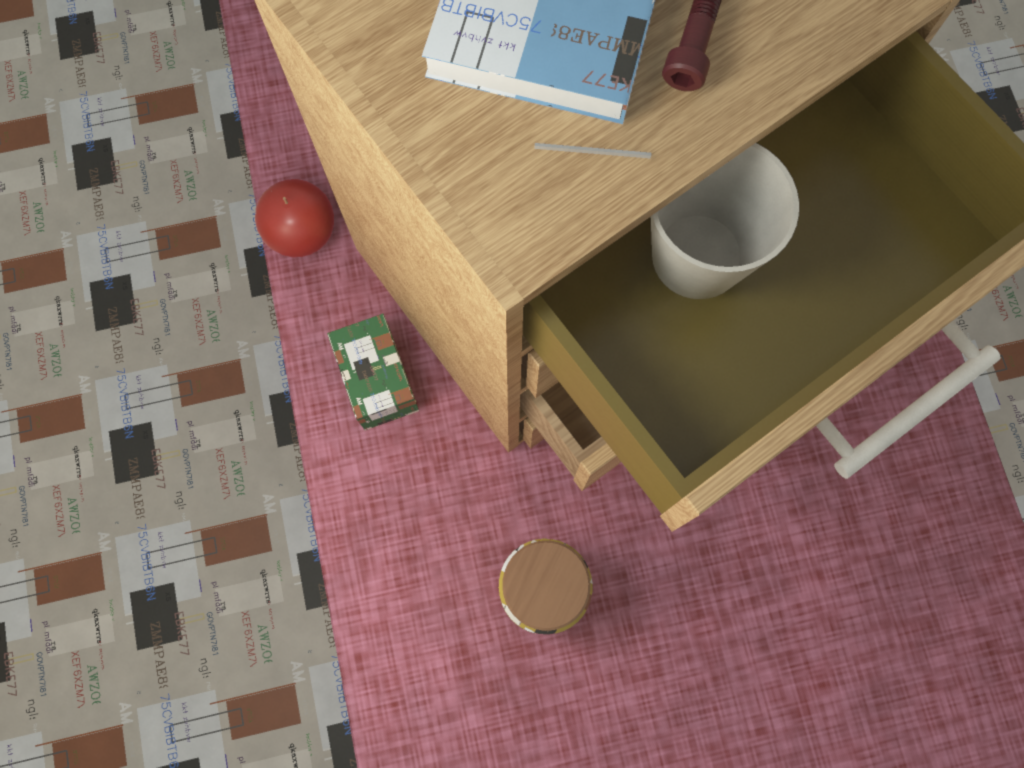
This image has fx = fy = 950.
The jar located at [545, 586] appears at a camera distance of 78.7 cm.
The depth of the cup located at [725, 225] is 62.9 cm.
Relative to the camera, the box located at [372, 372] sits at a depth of 88.9 cm.
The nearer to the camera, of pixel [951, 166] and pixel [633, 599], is pixel [951, 166].
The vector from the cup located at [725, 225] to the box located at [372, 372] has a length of 38.8 cm.
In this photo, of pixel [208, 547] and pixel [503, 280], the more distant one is pixel [208, 547].
